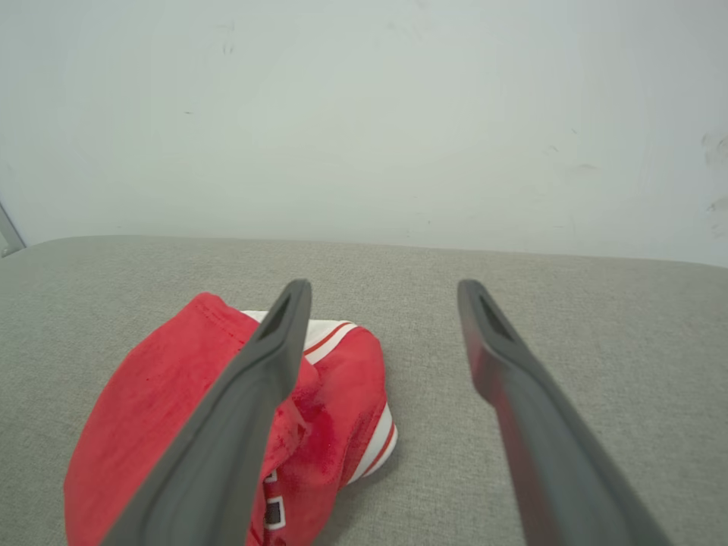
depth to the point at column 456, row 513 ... 21.0 cm
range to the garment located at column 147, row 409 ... 20.8 cm
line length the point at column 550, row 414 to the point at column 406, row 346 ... 25.6 cm
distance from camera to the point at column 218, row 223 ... 74.5 cm
